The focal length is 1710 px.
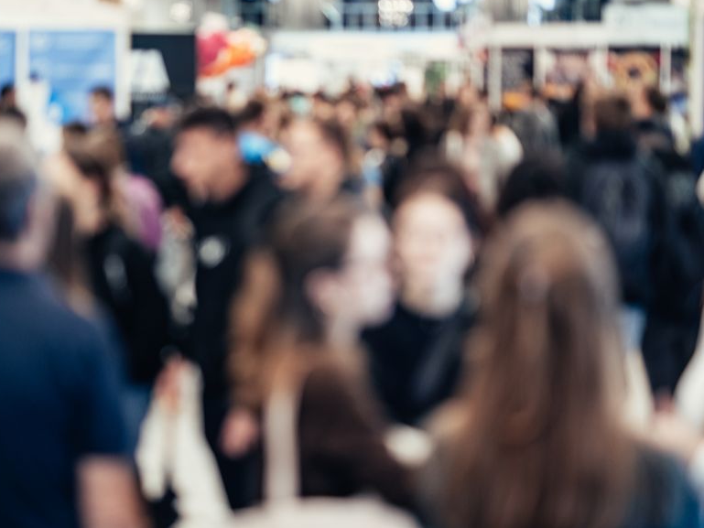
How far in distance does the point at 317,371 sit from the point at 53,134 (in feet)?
31.7

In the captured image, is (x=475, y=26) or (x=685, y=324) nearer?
(x=685, y=324)

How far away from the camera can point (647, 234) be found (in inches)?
281

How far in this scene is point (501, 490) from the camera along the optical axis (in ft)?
8.15

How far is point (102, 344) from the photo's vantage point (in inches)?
121

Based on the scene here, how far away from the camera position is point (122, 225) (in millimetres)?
5678

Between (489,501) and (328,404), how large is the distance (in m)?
0.40

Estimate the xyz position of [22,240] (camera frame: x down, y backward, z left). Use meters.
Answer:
(-0.04, -3.09, 0.60)

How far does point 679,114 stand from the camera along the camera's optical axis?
47.2 feet

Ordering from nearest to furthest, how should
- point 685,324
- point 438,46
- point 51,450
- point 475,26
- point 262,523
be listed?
point 262,523, point 51,450, point 685,324, point 475,26, point 438,46

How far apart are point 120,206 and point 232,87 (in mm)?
14680

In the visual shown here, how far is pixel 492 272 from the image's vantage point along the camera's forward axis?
2619 mm

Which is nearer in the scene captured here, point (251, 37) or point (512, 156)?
point (512, 156)

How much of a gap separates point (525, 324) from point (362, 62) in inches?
1651

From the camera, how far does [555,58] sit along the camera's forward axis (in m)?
21.2

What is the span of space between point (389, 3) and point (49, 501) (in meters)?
68.4

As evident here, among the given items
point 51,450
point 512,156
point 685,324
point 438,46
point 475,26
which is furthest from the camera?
point 438,46

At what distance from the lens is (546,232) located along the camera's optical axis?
2.57 metres

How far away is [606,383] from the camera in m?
2.48

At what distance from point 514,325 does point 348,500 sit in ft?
1.37

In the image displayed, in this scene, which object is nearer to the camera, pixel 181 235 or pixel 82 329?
pixel 82 329

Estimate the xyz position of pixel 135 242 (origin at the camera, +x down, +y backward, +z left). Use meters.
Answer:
(-0.07, -5.57, 0.71)

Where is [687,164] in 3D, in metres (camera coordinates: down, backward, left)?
(-0.46, -7.89, -1.53)
